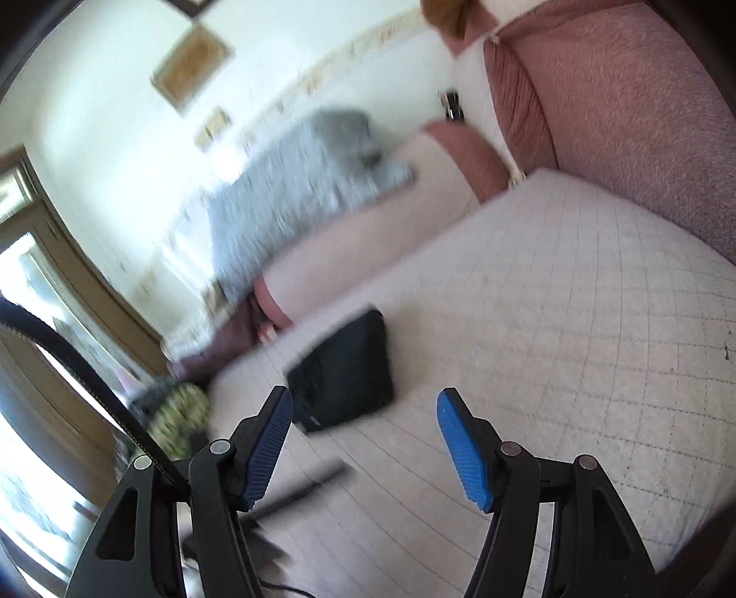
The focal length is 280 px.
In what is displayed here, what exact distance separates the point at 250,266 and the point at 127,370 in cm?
104.2

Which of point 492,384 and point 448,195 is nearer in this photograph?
point 492,384

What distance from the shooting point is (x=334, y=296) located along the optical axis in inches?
30.77

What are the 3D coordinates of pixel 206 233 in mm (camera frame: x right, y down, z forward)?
(-674, -351, 1032)

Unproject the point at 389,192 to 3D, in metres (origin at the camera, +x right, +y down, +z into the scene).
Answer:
(0.060, -0.288, 0.610)

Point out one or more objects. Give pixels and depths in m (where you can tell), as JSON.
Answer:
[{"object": "pink back cushion", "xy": [612, 115]}, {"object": "grey cloth", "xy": [299, 180], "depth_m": 0.647}]

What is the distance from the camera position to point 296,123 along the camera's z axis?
2.488ft

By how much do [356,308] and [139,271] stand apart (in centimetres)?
133.7

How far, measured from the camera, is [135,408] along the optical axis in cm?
58.7

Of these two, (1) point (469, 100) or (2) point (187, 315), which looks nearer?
(1) point (469, 100)

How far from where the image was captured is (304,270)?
30.14 inches

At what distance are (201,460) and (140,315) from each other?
173.6cm

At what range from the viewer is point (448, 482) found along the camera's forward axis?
0.755 ft

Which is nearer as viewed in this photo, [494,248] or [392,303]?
[494,248]

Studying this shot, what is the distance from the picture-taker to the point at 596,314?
232mm

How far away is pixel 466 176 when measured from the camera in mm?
572

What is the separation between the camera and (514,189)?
1.778ft

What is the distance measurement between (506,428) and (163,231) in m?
1.42
